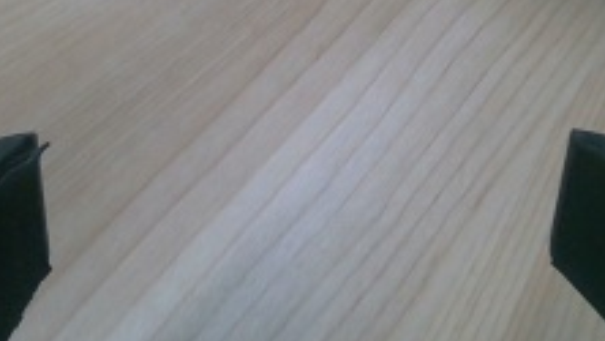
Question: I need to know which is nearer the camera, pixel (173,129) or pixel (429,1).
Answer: Pixel (173,129).

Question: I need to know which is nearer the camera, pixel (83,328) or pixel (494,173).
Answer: Pixel (83,328).

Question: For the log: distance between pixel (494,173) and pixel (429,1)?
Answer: Just about 6.6 centimeters.

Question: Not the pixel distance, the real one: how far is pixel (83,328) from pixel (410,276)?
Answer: 8.6 centimeters or so.

